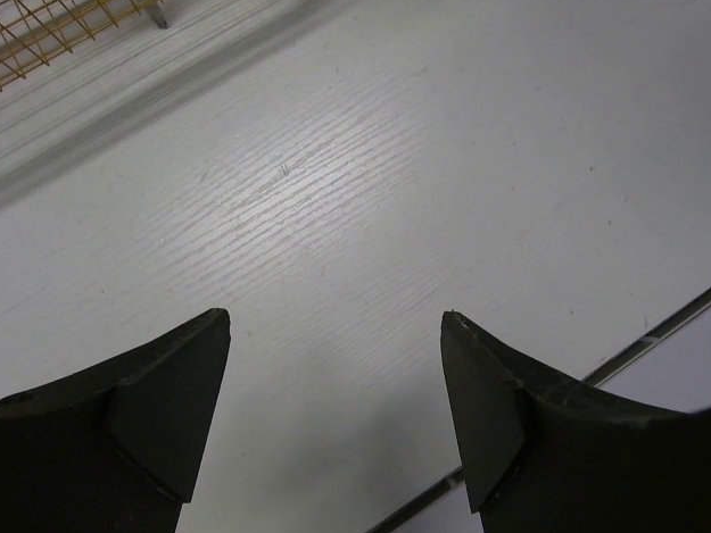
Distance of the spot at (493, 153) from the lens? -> I'd say 10.8 in.
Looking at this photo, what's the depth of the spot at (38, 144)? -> Maybe 10.2 in.
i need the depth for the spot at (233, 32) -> Looks like 10.6 in.
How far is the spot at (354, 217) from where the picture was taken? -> That's 10.5 in.
